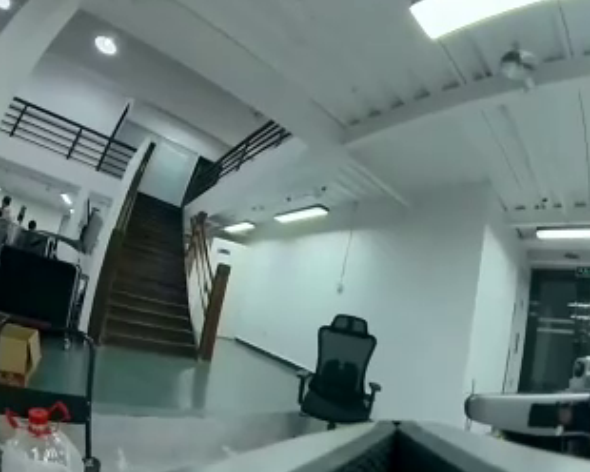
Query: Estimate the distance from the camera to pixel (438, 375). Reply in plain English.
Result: The image puts pixel (438, 375) at a depth of 2.30 m.
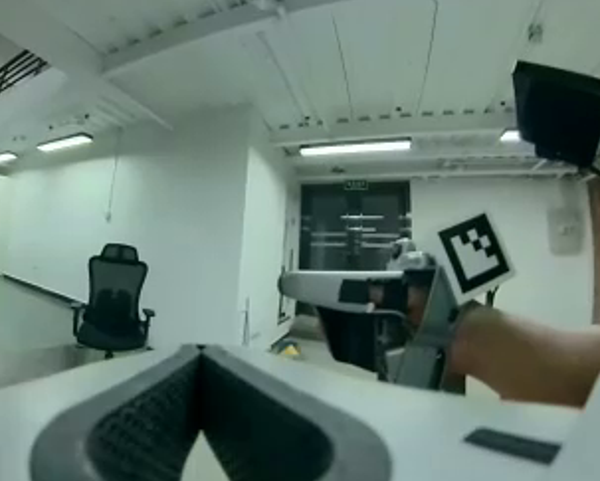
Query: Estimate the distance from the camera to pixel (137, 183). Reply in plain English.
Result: The image puts pixel (137, 183) at a depth of 3.25 m.
